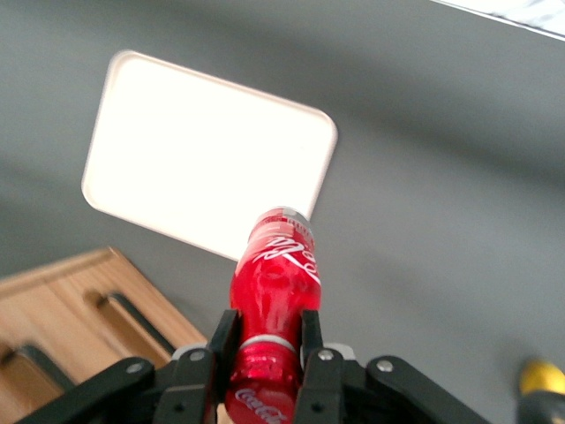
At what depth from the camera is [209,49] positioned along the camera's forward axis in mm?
537

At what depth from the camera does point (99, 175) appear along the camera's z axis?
57.5 cm

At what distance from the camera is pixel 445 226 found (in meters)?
0.54

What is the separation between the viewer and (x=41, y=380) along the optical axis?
1.026 ft

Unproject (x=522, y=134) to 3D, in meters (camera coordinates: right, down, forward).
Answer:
(0.357, -0.118, 0.511)

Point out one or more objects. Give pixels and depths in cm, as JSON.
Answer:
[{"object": "tray", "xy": [207, 159], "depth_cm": 55.6}, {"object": "coke bottle", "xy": [274, 279], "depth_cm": 15.7}]

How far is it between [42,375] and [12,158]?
17.39 inches

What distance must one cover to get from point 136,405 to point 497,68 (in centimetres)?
60.6

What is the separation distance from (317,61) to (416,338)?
0.47m

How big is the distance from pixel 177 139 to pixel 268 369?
1.661ft

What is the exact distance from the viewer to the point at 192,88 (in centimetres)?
54.6

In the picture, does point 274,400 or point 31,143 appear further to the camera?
point 31,143

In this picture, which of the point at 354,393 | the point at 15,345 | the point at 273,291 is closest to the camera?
the point at 354,393

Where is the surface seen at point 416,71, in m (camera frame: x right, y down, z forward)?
(0.197, -0.214, 0.514)

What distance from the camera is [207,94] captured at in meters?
0.55

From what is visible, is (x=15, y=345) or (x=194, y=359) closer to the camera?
(x=194, y=359)

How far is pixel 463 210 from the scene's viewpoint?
1.741ft

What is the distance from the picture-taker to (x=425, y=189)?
0.53m
